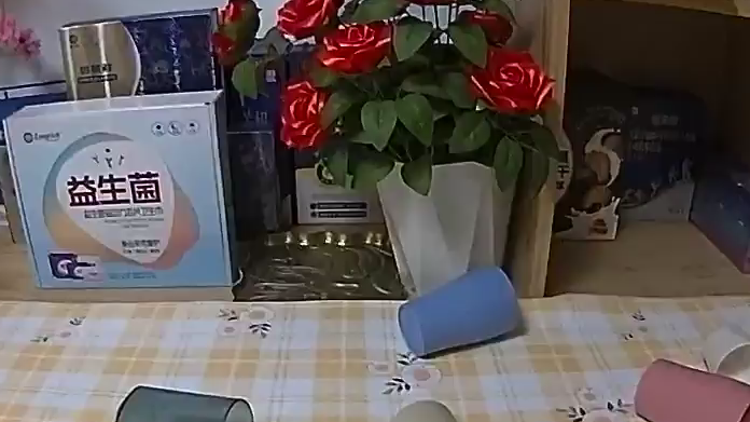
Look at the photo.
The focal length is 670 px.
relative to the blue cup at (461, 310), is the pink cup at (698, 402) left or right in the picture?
right

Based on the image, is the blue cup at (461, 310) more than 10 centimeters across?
no

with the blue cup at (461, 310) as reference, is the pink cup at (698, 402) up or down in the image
down

